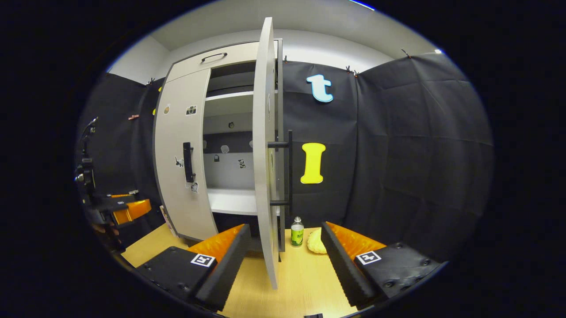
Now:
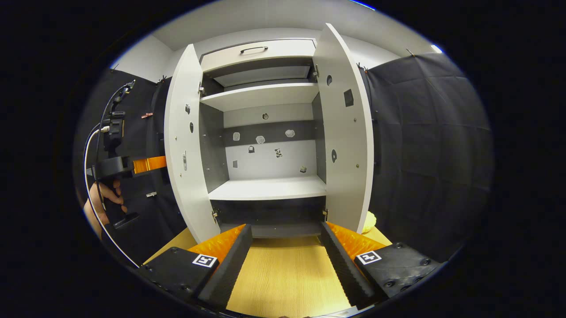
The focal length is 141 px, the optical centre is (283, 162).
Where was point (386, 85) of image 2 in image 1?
[376, 91]
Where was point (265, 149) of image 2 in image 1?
[229, 159]
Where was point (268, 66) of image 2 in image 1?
[230, 73]
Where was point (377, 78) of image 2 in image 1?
[367, 83]
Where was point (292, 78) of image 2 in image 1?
hidden
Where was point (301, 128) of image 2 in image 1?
hidden
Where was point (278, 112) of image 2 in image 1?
[243, 121]
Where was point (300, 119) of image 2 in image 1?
hidden
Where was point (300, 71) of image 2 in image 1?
hidden
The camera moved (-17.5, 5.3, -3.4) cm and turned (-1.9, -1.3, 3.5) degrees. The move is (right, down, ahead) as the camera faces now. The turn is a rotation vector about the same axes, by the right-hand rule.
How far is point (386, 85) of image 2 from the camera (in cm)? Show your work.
Same point in image 1: (376, 91)
Lens distortion: too large to triangulate
Depth by eye ≈ 75.5 cm
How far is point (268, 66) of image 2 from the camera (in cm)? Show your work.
Same point in image 1: (230, 73)
Lens distortion: too large to triangulate
Depth by eye ≈ 49.1 cm
